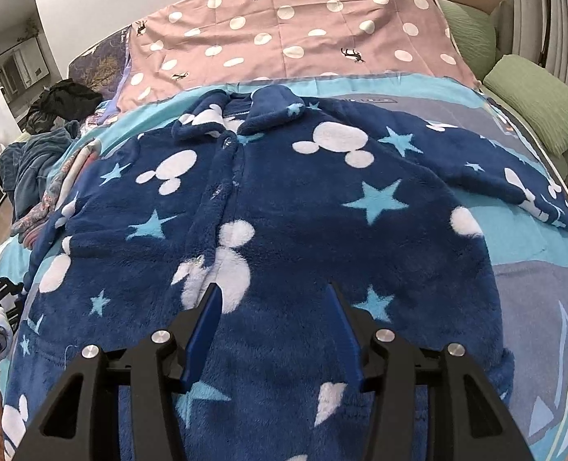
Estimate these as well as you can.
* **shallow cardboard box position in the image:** Shallow cardboard box not visible.
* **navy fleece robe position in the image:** (298, 220)
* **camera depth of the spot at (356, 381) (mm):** 62
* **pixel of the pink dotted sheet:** (298, 29)
